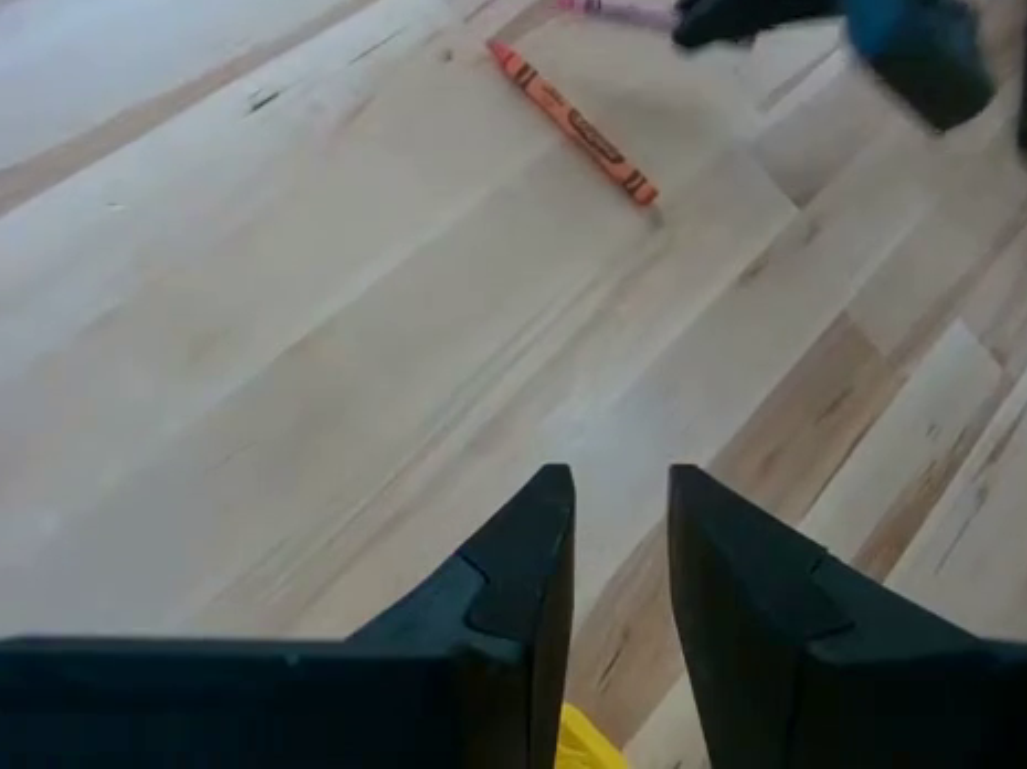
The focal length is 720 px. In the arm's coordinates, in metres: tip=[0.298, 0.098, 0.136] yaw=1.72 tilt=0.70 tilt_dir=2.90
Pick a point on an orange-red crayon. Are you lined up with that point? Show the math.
Orange-red crayon: at (579, 129)
Spot straight below the gripper: (462, 551)
Gap right in the picture ≈ 0.041 m
Gap up in the picture ≈ 0.169 m
Picture right, in the arm's axes = (cos(yaw), sin(yaw)) = (cos(1.72), sin(1.72)) = (-0.149, 0.989)
Picture up, in the arm's axes = (-sin(yaw), cos(yaw)) = (-0.989, -0.149)
Move = gap right × picture right + gap up × picture up = 0.041 × (-0.149, 0.989) + 0.169 × (-0.989, -0.149) = (-0.173, 0.015) m
New position = tip + move = (0.298, 0.098) + (-0.173, 0.015) = (0.125, 0.113) m
Length of the move = √((-0.173)² + 0.015²) = 0.174 m
Lined up (within 0.02 m)? 0.174 ≥ 0.02, so no
